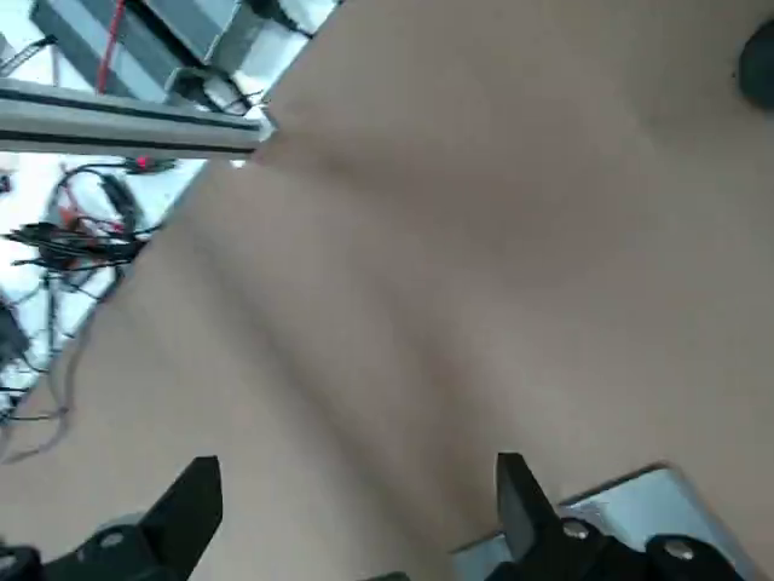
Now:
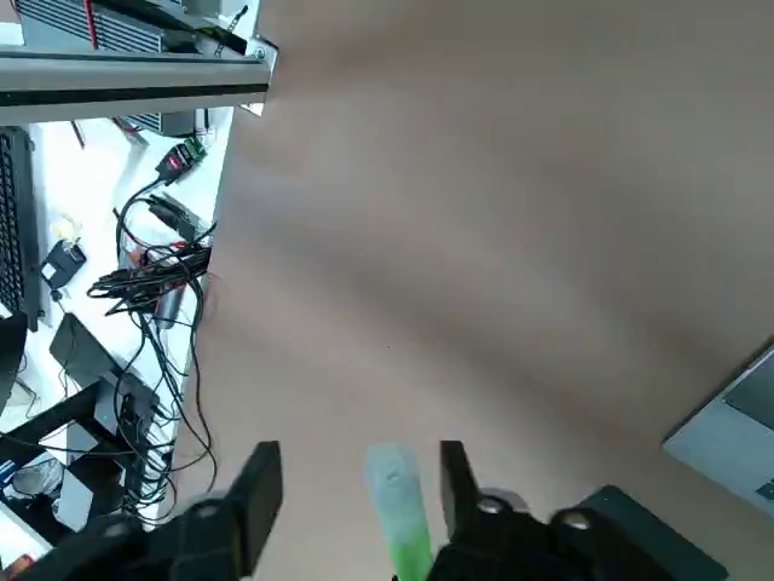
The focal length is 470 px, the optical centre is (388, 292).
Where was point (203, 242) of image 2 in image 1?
[140, 236]
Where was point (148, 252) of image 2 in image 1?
[81, 219]
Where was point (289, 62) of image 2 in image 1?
[284, 139]
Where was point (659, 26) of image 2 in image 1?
[552, 270]
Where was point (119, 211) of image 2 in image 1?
[67, 168]
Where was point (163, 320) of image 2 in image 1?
[68, 284]
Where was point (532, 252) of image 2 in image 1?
[411, 377]
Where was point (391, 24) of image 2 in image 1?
[373, 161]
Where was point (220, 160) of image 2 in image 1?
[187, 179]
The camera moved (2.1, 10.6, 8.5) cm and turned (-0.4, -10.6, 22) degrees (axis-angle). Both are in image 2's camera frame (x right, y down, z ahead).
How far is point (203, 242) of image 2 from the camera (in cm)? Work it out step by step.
Same point in image 1: (140, 236)
Lens distortion: small
With the camera's turn undone = (140, 236) rotated by (0.4, 10.6, -22) degrees = (237, 311)
Shift in y = 311 - 242 = 69 px
Pixels from centre = 311 - 292 = 19 px
Depth = (focal length * move down - pixels from centre * move ahead) / shift = (470 * 10.6 - 19 * 8.5) / 69 = (4982 - 161.5) / 69 = 4820.5 / 69 = 69.9 cm
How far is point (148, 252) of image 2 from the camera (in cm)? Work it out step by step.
Same point in image 1: (81, 219)
Lens distortion: small
With the camera's turn undone = (81, 219) rotated by (0.4, 10.6, -22) degrees = (186, 316)
Shift in y = 316 - 252 = 64 px
Pixels from centre = 316 - 292 = 24 px
Depth = (focal length * move down - pixels from centre * move ahead) / shift = (470 * 10.6 - 24 * 8.5) / 64 = (4982 - 204) / 64 = 4778 / 64 = 74.7 cm
